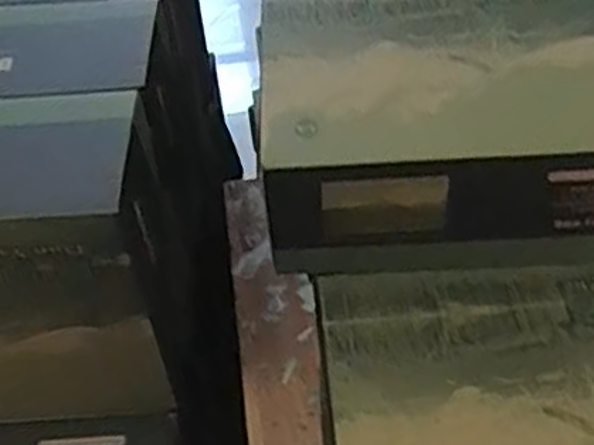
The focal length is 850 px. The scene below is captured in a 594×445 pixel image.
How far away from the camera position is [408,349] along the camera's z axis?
666 millimetres

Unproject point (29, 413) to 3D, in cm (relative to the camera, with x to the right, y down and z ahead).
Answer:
(-23.3, 16.6, 75.1)

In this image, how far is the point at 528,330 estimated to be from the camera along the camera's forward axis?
26.29 inches

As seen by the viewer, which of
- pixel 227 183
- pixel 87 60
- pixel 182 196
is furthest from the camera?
pixel 227 183

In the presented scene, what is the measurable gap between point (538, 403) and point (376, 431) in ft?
0.389

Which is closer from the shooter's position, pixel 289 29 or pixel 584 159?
pixel 584 159

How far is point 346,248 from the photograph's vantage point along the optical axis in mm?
696

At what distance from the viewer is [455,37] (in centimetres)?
69.6

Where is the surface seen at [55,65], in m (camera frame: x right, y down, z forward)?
(-0.194, -0.126, 0.682)

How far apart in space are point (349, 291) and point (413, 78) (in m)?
0.180

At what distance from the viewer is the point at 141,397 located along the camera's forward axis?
72.7 cm

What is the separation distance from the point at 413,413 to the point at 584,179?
0.700ft

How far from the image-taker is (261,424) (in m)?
0.775

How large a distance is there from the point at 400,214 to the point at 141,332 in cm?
21.9

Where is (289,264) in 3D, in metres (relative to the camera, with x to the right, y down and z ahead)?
(-0.006, 0.034, 0.699)

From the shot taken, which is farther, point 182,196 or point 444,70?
point 182,196

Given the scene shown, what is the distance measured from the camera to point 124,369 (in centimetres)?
69.8

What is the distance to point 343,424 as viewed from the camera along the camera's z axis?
62.7 cm

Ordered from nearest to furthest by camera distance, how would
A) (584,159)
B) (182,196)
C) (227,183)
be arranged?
(584,159) < (182,196) < (227,183)

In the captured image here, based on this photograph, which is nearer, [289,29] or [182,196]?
[289,29]

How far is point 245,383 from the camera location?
2.664ft

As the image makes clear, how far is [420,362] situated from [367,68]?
23.1 centimetres

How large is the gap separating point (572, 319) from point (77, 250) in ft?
1.246
